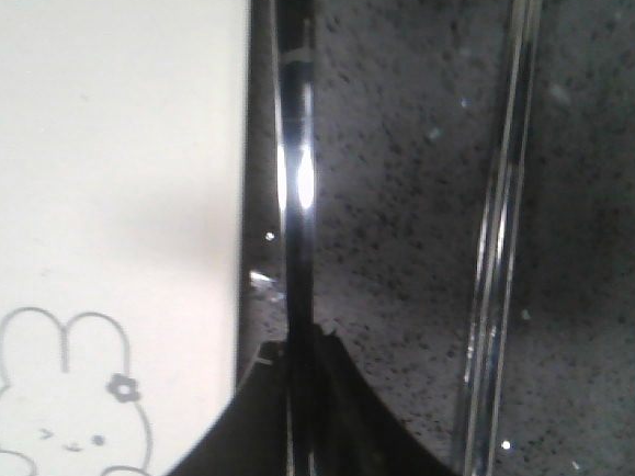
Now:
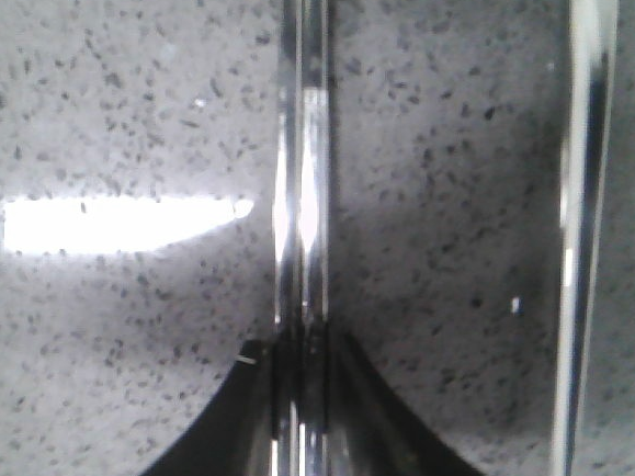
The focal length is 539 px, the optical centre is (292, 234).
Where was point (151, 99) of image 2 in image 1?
[418, 162]
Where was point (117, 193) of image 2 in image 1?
[384, 224]
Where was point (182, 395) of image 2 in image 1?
[403, 370]
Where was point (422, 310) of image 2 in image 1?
[585, 320]
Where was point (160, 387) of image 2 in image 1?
[388, 363]
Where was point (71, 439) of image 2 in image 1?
hidden
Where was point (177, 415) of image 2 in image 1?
[396, 385]
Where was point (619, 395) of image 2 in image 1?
out of view
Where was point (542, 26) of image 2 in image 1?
out of view
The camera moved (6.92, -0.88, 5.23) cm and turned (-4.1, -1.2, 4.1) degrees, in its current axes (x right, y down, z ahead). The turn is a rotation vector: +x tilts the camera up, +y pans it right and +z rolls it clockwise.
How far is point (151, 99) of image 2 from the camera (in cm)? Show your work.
Match in image 1: (418, 162)
Lens distortion: small
With the camera's turn undone = (418, 162) rotated by (4.1, 1.2, -4.1) degrees = (425, 112)
Disparity in x = 425 − 151 = 274 px
Pixels from centre = 425 − 292 = 133 px
Depth = (focal length × move right − pixels from centre × move ahead) / disparity = (539 × 6.92 − 133 × 5.23) / 274 = (3729.88 − 695.59) / 274 = 3034.29 / 274 = 11.1 cm
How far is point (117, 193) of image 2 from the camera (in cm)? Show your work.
Match in image 1: (384, 224)
Lens distortion: small
With the camera's turn undone = (384, 224) rotated by (4.1, 1.2, -4.1) degrees = (394, 178)
Disparity in x = 394 − 117 = 277 px
Pixels from centre = 394 − 292 = 102 px
Depth = (focal length × move right − pixels from centre × move ahead) / disparity = (539 × 6.92 − 102 × 5.23) / 277 = (3729.88 − 533.46) / 277 = 3196.42 / 277 = 11.5 cm
